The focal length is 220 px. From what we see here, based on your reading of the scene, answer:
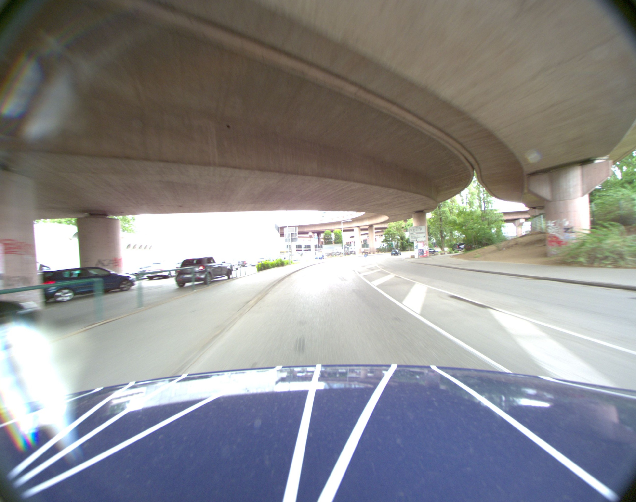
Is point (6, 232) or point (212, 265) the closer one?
point (6, 232)

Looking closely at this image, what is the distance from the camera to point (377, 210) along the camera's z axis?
2687cm

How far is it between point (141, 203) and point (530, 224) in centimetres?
4614

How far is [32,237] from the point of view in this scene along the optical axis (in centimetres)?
765

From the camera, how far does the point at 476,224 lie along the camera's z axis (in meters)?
29.8

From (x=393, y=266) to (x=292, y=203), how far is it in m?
11.3

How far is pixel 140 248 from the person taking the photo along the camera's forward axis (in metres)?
39.7

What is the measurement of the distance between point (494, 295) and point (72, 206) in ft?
64.4

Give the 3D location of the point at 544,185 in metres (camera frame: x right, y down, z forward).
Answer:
(15.80, -4.74, 15.69)

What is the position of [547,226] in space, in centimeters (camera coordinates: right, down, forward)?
(1634, -196, 1601)

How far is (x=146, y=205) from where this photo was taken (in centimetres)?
1305

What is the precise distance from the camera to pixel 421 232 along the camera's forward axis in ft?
108

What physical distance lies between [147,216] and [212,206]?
15.2 ft

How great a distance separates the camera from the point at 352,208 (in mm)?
23245

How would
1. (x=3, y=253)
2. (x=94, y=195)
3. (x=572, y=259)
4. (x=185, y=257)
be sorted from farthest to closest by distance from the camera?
(x=185, y=257) → (x=572, y=259) → (x=94, y=195) → (x=3, y=253)

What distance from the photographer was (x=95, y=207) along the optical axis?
12.4 meters

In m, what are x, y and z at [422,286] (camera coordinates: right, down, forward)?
(4.55, 1.44, 9.85)

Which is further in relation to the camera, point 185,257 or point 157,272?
point 185,257

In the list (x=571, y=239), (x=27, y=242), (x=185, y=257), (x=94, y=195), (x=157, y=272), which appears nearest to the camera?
(x=27, y=242)

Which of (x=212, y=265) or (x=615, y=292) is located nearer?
(x=615, y=292)

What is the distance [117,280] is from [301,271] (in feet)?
38.2

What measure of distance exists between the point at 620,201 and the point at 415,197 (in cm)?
1367

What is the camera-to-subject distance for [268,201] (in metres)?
15.7
